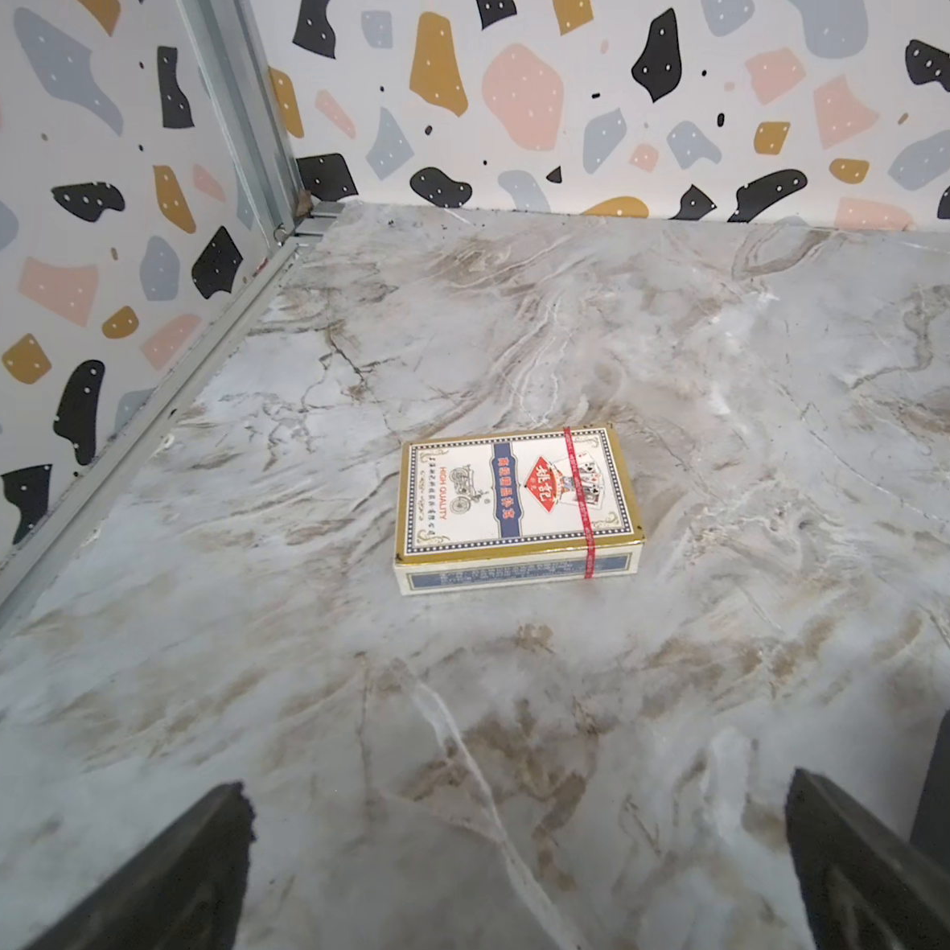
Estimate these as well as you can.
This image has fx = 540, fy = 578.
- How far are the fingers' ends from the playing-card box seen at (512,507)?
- 11.9 centimeters
